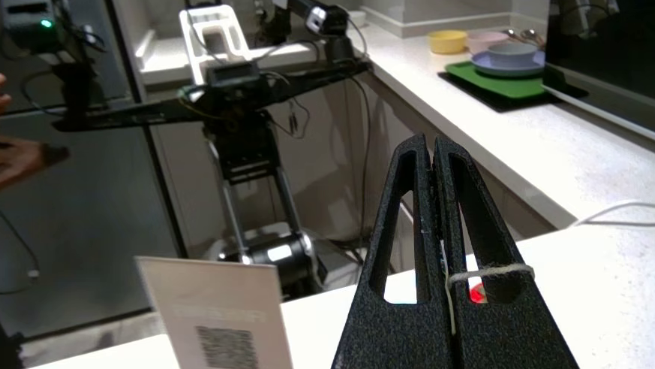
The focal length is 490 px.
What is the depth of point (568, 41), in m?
0.871
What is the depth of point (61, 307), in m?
1.667
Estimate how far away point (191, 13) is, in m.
1.250
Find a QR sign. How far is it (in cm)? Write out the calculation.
Location: (226, 343)
Opposite edges: (201, 346), (255, 351)
Size in the image = √((255 − 201)² + (351 − 346)²) = 54 px
Real size ≈ 4.3 cm
Depth = focal length × real size / size in the image = 490 × 4.3 / 54 = 39.0 cm
